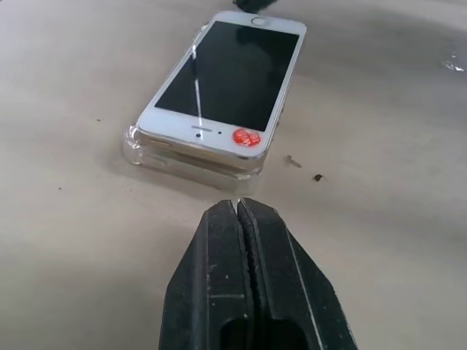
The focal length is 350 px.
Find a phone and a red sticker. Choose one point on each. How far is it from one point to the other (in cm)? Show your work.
Phone: at (215, 111), depth ≈ 15.3 cm
Red sticker: at (246, 138), depth ≈ 14.4 cm
Gap in the image plane ≈ 1.8 cm
Depth gap = 15.3 − 14.4 = 0.9 cm
Total distance = √(gap in the image plane² + depth gap²) = √(1.8² + 0.9²) = 2.0 cm
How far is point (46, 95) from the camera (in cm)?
16.3
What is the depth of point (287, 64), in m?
0.181
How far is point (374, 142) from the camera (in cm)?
16.3
